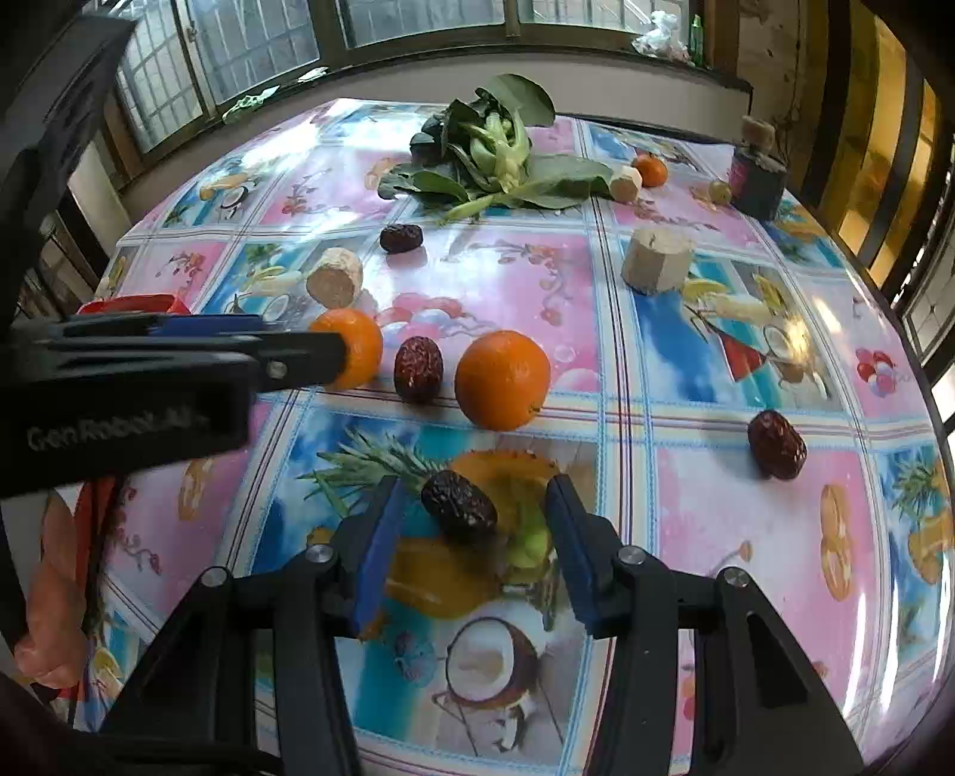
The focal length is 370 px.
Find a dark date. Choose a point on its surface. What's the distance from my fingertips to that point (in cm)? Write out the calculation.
Where the fingertips would meet: pixel (476, 494), depth ≈ 12.9 cm
Dark date: pixel (458, 506), depth ≈ 10.8 cm
Forward = object depth - fingertip depth = 10.8 - 12.9 = -2.1 cm
Right of the fingertips ≈ -0.6 cm
Down from the fingertips ≈ -0.2 cm
Total distance = sqrt(forward^2 + right^2 + down^2) = sqrt((-2.1)^2 + (-0.6)^2 + (-0.2)^2) = 2.2 cm
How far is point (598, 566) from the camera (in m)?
0.07
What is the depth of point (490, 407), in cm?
11.8
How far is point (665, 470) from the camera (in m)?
0.12
